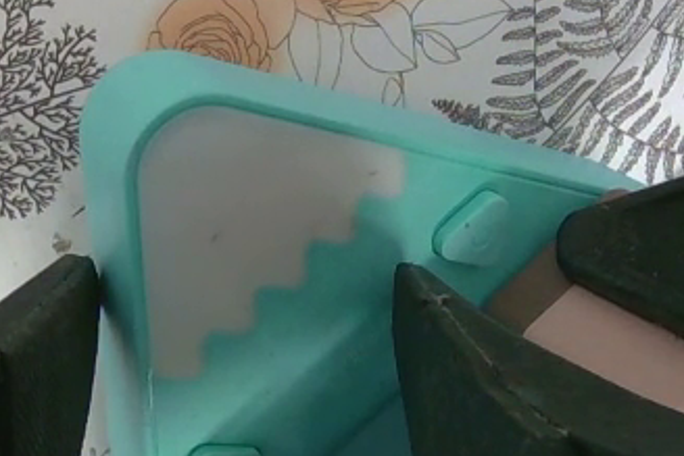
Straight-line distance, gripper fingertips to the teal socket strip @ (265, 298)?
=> The fingertips are 9 mm from the teal socket strip @ (265, 298).
